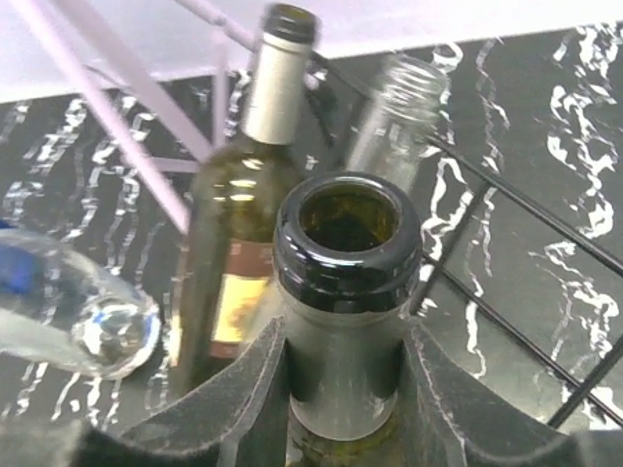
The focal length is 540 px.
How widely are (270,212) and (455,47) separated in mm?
329

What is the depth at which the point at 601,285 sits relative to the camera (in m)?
0.39

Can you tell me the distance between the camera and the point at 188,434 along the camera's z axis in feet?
0.24

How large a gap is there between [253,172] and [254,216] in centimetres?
2.5

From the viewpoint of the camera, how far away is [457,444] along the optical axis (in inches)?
2.46

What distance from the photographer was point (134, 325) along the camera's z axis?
46.9 cm

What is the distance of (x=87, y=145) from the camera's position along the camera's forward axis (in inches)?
25.91

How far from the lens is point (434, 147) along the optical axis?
0.49m

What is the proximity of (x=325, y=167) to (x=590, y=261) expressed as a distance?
25.2 centimetres

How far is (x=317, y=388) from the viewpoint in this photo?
0.12m

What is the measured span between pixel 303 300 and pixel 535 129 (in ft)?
1.40

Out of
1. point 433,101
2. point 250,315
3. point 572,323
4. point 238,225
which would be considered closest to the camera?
point 433,101

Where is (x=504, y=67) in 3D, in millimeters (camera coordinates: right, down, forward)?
(184, -158, 507)

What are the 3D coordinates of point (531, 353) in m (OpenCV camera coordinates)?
(0.162, 0.088, 0.385)

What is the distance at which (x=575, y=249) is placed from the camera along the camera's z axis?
16.02 inches

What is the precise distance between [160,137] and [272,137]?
353 millimetres

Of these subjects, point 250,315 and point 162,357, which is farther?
point 162,357

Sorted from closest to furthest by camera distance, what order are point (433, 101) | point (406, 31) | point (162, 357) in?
1. point (433, 101)
2. point (162, 357)
3. point (406, 31)

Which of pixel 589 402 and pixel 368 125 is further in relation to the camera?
pixel 589 402

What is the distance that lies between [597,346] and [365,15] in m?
0.38

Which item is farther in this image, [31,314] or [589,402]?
[31,314]

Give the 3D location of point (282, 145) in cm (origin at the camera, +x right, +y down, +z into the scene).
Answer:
(-1.6, -4.9, 30.9)

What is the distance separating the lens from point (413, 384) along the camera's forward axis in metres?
0.10
